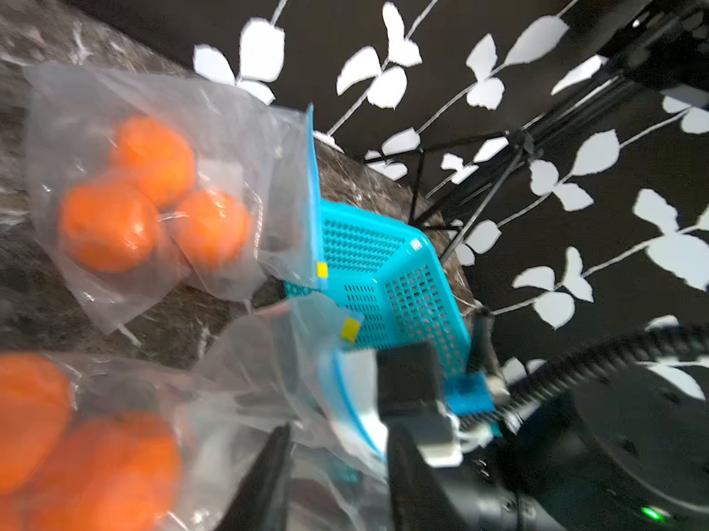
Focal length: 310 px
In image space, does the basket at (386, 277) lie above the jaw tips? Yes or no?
yes

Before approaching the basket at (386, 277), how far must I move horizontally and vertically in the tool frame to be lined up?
8.8cm right, then 16.4cm down

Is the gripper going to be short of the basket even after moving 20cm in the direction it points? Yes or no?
yes

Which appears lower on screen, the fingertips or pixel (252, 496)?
pixel (252, 496)

